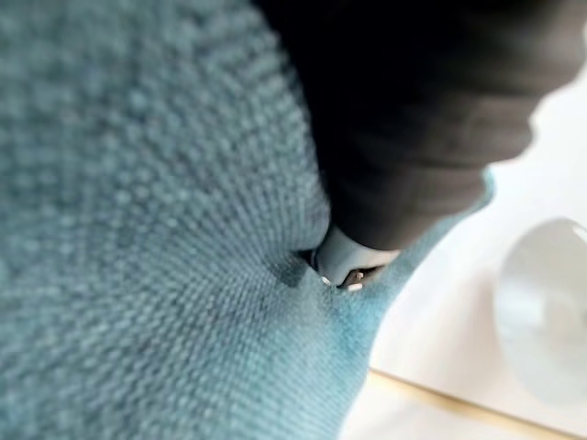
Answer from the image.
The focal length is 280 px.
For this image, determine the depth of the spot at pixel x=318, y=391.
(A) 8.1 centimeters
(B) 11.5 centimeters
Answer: B
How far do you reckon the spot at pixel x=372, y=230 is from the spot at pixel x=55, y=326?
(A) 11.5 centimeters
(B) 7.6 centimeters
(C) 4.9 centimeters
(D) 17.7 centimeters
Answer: B
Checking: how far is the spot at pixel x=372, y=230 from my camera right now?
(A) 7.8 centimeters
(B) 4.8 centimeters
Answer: A
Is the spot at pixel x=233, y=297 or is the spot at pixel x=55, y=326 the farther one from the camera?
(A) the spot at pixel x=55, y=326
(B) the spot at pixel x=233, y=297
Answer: B
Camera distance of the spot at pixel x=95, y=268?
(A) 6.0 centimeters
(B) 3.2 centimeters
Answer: A
